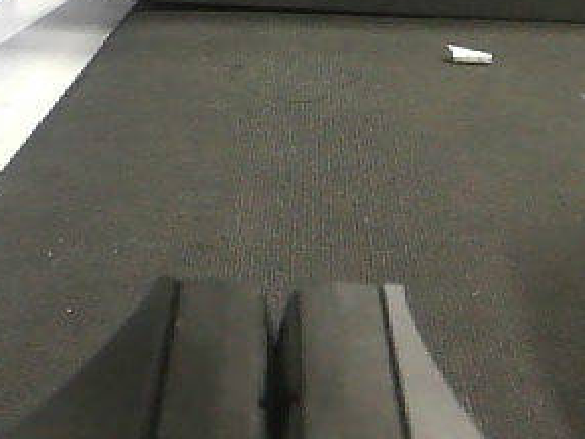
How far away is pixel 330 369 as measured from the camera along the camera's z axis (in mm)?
95

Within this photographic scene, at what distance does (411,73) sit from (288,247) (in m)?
0.348

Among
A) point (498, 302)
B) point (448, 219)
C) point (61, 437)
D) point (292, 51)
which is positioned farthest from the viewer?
point (292, 51)

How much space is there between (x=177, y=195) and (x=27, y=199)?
83mm

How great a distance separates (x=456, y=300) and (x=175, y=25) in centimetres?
55.9

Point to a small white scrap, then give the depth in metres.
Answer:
(466, 57), 0.837 metres

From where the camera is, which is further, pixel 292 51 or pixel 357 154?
pixel 292 51

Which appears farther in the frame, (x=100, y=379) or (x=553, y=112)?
(x=553, y=112)

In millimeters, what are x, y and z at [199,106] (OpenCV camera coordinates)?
(-67, -81, 711)

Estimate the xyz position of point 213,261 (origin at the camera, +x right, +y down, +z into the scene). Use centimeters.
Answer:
(-3.8, 2.0, 48.2)

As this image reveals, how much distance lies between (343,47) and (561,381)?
525 millimetres

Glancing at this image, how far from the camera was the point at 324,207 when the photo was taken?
21.58 inches

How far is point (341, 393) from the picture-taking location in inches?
3.61

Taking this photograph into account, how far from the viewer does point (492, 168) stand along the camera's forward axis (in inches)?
24.14

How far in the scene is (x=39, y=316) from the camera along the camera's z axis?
432mm

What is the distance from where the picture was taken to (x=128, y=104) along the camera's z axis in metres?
0.715

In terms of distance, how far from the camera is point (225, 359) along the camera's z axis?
0.095m

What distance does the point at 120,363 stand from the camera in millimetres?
96
